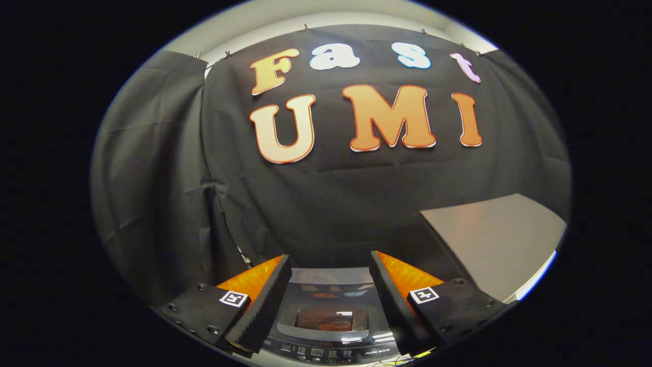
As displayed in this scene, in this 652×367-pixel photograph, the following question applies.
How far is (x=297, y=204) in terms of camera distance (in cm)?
74.2

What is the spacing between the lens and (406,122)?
0.578 m

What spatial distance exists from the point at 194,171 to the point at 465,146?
1.347 metres

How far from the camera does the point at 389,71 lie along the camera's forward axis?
0.532 metres

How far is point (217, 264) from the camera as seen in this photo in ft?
2.007

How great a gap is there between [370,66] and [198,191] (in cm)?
107.6

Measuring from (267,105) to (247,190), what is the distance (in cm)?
50.6

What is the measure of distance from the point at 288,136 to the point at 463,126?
826 millimetres

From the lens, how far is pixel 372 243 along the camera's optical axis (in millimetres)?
706

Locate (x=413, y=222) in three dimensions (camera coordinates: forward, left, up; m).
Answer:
(0.651, -0.370, -0.190)

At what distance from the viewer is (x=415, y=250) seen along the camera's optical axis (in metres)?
0.671

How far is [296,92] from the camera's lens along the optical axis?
0.626m

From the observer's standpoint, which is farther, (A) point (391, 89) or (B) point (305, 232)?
(B) point (305, 232)

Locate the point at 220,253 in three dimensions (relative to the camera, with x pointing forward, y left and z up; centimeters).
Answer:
(67.3, 60.5, -43.0)

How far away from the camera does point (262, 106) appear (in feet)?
2.194

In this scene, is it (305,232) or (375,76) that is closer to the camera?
(375,76)
